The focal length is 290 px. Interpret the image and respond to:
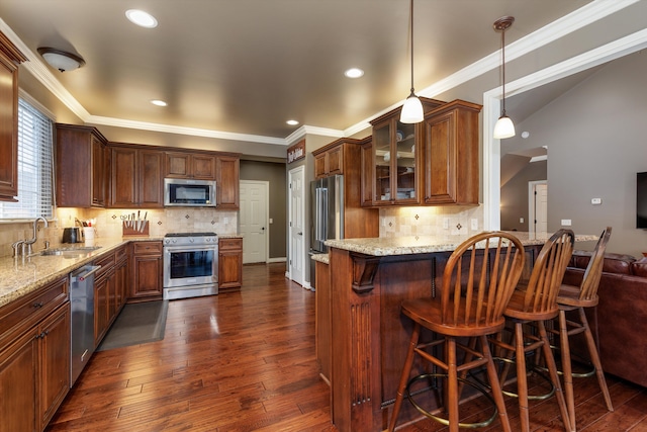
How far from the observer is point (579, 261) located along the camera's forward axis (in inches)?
93.4

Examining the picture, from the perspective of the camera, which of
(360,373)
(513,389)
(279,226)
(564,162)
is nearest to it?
(360,373)

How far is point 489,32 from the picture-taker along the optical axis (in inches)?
94.0

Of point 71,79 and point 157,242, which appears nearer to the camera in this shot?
point 71,79

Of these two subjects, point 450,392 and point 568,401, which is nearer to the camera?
point 450,392

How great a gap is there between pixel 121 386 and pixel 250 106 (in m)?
3.31

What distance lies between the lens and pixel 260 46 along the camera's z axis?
8.42ft

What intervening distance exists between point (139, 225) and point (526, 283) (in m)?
4.97

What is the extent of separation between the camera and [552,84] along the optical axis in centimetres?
485

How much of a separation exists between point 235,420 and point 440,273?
1527 mm

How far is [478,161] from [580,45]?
3.49 feet

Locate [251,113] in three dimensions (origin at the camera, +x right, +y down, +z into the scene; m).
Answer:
(-1.04, -1.47, 4.24)

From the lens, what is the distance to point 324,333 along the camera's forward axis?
2127mm

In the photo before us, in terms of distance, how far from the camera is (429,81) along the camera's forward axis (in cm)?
325

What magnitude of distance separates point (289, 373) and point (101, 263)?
1.97 meters

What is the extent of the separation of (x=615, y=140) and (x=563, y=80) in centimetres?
127

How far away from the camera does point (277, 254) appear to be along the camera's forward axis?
24.8 feet

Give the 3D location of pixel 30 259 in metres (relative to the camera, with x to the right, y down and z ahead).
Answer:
(-2.18, 0.32, 2.20)

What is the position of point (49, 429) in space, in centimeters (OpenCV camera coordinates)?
(-157, 122, 169)

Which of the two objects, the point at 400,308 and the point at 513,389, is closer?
the point at 400,308

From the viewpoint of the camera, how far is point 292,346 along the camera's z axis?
274 centimetres

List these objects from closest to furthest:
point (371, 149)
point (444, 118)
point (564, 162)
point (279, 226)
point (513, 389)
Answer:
1. point (513, 389)
2. point (444, 118)
3. point (371, 149)
4. point (564, 162)
5. point (279, 226)

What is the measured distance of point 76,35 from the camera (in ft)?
7.88
